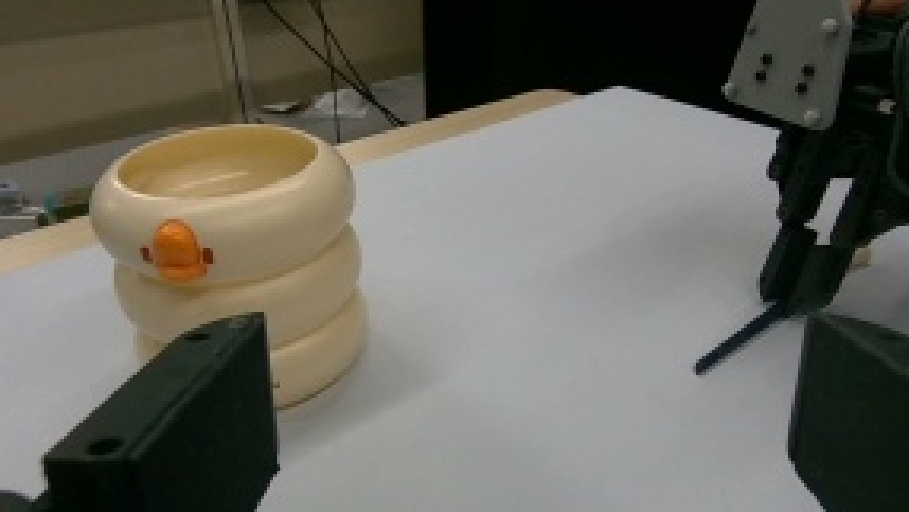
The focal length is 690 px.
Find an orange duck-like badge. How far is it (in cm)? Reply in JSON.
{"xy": [173, 252], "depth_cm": 23.9}
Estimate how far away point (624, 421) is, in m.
0.29
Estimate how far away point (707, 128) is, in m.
0.61
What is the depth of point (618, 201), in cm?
47.9
